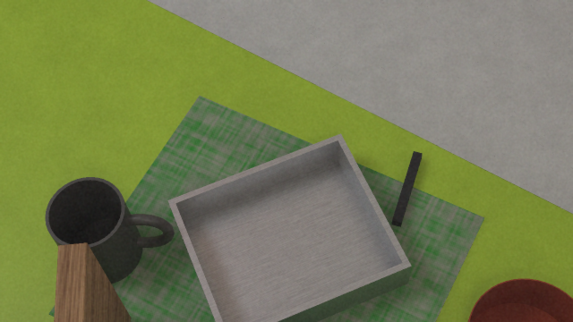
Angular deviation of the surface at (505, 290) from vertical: 0 deg
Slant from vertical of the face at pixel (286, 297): 90 deg
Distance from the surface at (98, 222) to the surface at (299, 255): 194 mm
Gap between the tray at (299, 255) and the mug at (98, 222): 5 mm
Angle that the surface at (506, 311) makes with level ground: 0 deg
